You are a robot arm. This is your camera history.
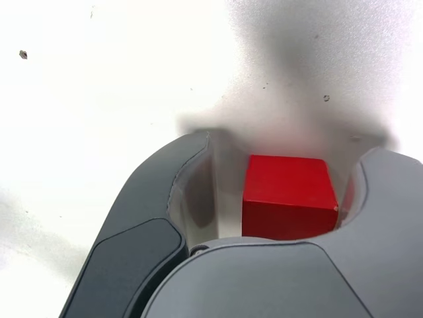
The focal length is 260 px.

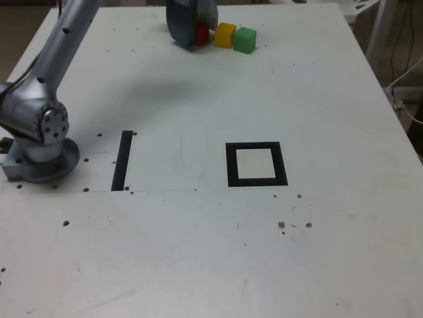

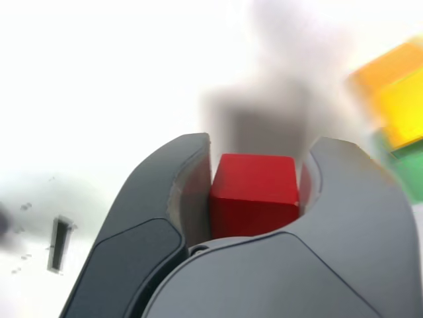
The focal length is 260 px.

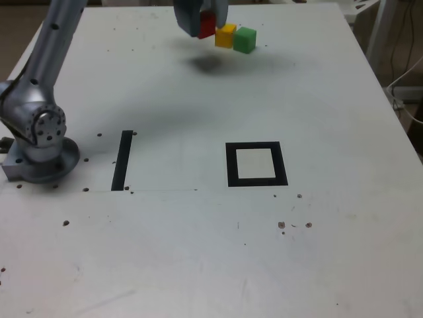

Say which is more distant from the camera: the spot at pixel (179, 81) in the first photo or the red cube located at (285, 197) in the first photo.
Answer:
The spot at pixel (179, 81) in the first photo, by depth.
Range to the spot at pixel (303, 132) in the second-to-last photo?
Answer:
20 cm or so.
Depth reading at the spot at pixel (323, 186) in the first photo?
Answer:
About 11 cm from the camera.
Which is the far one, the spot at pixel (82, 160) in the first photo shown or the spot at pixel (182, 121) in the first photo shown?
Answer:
The spot at pixel (82, 160) in the first photo shown, by depth.
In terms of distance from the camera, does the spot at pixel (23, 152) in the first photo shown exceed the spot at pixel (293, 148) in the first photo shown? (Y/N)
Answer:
Y
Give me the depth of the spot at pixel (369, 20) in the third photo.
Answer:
Estimated at 15 cm.
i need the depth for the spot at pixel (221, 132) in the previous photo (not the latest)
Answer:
Somewhere near 22 cm.
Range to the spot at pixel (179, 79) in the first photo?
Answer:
About 13 cm from the camera.
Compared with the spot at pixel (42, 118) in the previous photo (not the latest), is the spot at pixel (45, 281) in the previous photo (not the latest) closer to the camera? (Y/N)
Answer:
N
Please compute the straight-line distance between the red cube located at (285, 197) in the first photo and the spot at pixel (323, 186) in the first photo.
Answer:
It comes to 2 cm.
